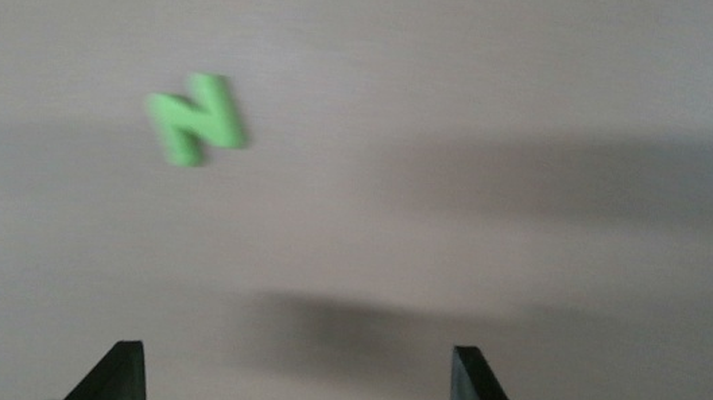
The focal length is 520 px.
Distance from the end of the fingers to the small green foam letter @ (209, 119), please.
10.3 cm

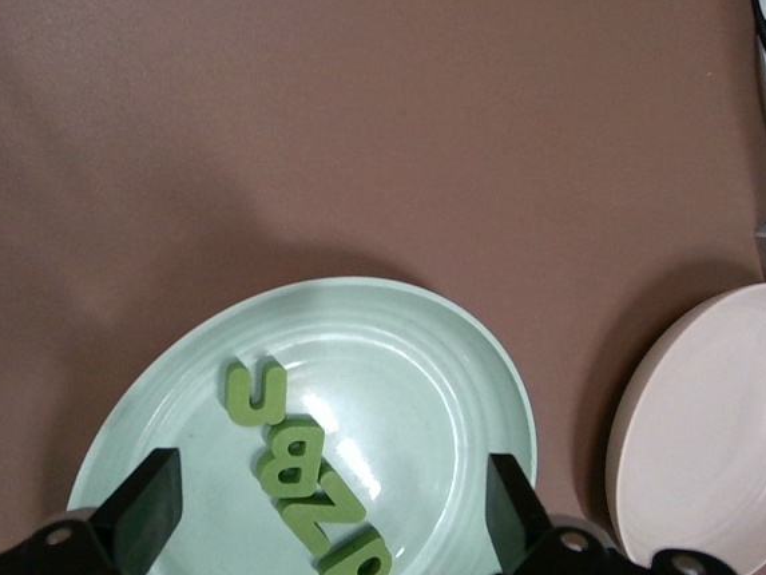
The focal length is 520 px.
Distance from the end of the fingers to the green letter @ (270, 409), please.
5.2 cm

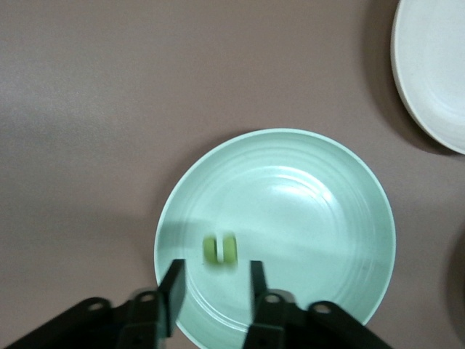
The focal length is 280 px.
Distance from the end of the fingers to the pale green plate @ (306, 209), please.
11.5 cm

